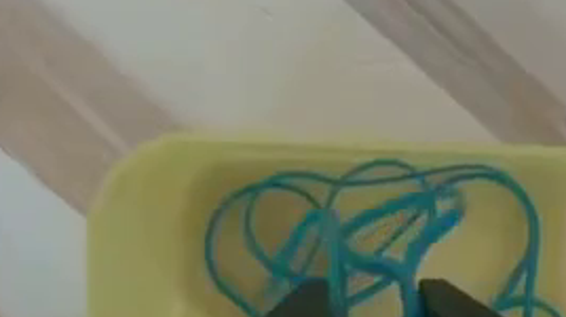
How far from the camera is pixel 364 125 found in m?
0.191

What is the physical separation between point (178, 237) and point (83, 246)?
26mm

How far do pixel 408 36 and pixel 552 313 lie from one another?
90 millimetres

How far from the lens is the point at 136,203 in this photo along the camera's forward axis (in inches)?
7.51

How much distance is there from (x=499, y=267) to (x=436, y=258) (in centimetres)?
1.9

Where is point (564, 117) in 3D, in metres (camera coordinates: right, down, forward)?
(0.080, -0.012, 0.192)

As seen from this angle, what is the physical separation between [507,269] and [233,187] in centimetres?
8.2

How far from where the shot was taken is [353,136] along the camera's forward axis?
0.191 metres

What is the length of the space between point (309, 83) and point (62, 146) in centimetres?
6.9

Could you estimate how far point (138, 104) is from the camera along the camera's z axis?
18.9 cm

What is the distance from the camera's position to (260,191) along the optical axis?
191mm

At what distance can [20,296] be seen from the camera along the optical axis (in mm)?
192

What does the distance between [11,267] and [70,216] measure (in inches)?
0.86

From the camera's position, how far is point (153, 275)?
7.57 inches

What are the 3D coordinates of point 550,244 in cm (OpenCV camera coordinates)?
(7.7, 2.5, 19.4)

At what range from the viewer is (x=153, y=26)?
0.187 m

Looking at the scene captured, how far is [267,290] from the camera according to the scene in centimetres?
19.3

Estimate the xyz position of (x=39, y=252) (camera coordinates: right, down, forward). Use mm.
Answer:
(-67, 26, 191)
